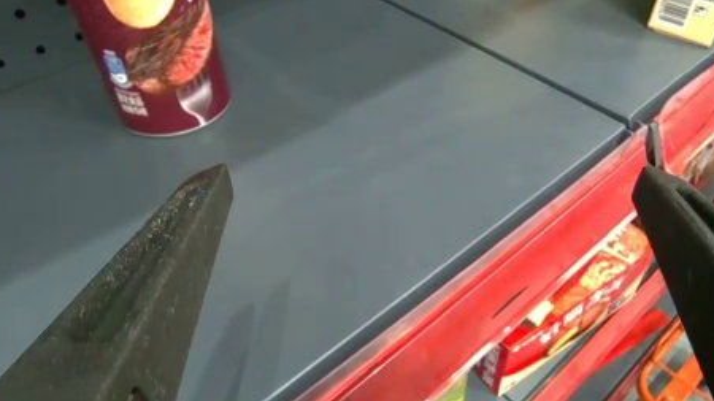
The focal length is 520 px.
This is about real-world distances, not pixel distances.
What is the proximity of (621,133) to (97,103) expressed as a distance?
1.156 ft

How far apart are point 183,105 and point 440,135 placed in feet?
0.530

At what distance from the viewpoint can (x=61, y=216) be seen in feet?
0.998

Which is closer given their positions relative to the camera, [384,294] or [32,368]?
[32,368]

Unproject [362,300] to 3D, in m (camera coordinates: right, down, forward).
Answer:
(0.003, 0.048, 0.247)

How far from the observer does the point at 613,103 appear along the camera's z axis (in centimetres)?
33.4

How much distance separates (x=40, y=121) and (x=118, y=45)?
110 mm

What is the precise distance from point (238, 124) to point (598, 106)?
0.237 m

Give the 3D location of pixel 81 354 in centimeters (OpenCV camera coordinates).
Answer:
(-3.9, 2.2, 7.6)

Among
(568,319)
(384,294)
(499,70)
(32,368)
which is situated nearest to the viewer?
(32,368)

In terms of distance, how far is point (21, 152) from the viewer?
34.5 centimetres

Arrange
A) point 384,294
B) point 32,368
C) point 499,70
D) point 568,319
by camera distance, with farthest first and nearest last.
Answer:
1. point 568,319
2. point 499,70
3. point 384,294
4. point 32,368

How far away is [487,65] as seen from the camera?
0.371 metres

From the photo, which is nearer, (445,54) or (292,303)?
(292,303)

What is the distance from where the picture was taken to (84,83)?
39.4 cm

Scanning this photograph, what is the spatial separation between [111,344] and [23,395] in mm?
12

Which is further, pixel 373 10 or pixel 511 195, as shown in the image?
pixel 373 10

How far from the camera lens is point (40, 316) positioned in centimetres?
25.8

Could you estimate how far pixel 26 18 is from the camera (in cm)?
40.3

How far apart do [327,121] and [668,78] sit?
0.240 metres

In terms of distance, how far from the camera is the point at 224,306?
0.248 meters

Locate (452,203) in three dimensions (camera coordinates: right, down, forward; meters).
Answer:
(0.054, 0.002, 0.285)

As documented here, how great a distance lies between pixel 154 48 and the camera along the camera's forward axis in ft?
1.001
